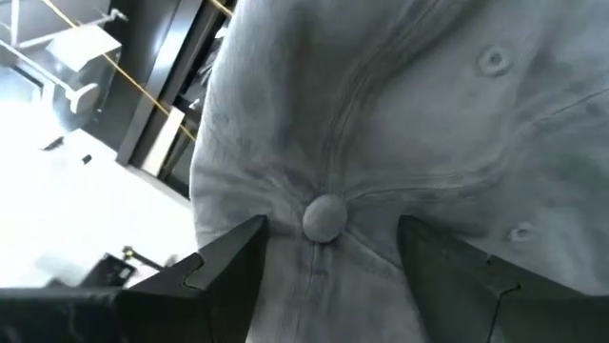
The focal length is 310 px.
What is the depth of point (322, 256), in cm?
10.5
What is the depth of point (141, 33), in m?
3.975
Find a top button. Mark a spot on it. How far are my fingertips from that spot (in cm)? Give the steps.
Where the fingertips would meet: pixel (335, 228), depth ≈ 11.0 cm
Top button: pixel (324, 216), depth ≈ 10.2 cm
Forward = object depth - fingertip depth = 10.2 - 11.0 = -0.8 cm
Right of the fingertips ≈ -0.4 cm
Down from the fingertips ≈ -0.5 cm
Distance = √(forward² + right² + down²) = √((-0.8)² + (-0.4)² + (-0.5)²) = 1.0 cm
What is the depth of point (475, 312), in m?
0.065
